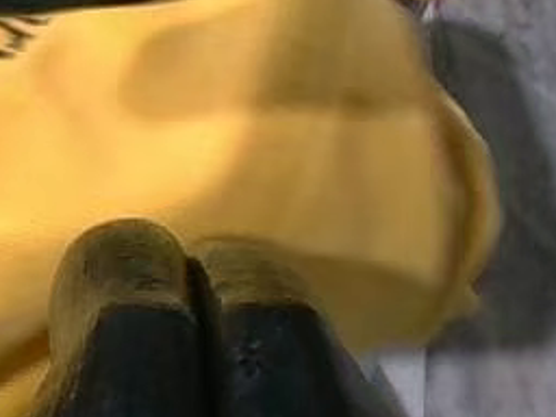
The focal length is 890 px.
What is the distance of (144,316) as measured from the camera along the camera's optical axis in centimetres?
6.9

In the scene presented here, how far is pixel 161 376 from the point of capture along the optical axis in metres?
0.06

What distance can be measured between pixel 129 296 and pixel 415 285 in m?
0.12

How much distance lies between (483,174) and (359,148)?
37 mm

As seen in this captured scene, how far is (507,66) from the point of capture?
108.4 centimetres

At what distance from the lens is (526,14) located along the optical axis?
1.14m

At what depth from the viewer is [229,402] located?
0.07 metres

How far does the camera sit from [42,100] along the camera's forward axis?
19.4 centimetres

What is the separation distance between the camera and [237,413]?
6.4 cm

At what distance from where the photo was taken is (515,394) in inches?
32.98

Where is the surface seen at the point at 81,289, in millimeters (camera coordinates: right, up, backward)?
(-18, -8, -80)

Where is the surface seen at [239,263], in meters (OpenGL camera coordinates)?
(-0.004, -0.006, -0.087)

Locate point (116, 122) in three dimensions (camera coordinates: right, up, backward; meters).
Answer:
(-0.034, 0.018, -0.184)

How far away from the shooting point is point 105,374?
0.06 metres

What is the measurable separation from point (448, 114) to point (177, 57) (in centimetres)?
6.2
